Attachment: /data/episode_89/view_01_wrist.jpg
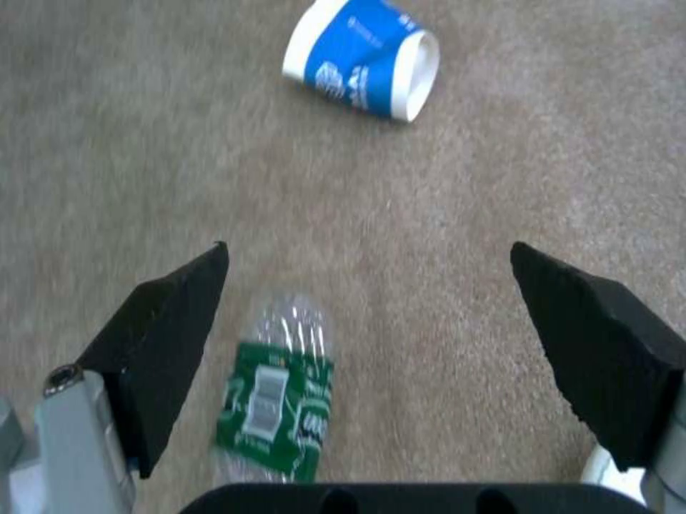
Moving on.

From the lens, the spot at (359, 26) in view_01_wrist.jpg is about 13.7 inches away.
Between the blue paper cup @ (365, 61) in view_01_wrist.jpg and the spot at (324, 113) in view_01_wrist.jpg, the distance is 2.5 inches.
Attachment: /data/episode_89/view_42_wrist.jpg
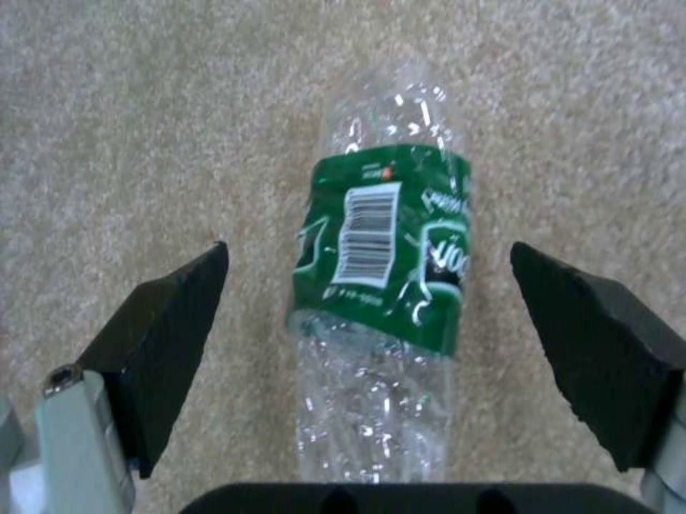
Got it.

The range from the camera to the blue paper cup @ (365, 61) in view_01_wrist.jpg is 13.3 inches.
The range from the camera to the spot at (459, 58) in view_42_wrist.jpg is 7.1 inches.
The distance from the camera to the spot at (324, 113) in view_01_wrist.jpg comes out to 14.9 inches.
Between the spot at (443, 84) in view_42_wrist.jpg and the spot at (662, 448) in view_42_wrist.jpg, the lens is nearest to the spot at (662, 448) in view_42_wrist.jpg.
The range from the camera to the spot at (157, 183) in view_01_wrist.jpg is 13.9 inches.
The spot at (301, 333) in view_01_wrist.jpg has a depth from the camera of 11.9 inches.
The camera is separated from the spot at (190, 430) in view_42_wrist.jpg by 7.4 inches.
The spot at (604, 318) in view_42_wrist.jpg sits 3.3 inches from the camera.
